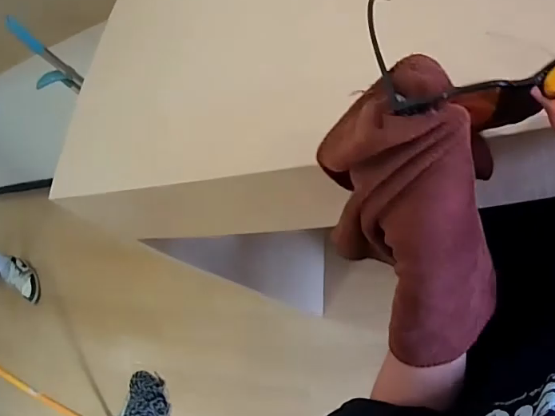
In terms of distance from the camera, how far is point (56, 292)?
1.378 m

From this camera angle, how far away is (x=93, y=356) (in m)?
1.445

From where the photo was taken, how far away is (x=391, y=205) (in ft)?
0.949

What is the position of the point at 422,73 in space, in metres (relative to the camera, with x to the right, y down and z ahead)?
(0.077, -0.072, 0.250)

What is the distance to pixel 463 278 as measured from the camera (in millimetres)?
310

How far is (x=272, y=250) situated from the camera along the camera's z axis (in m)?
1.005

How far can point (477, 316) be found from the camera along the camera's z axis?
347mm

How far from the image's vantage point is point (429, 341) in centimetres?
33.0

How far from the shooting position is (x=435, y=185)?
26.2 cm

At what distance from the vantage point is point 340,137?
0.301m
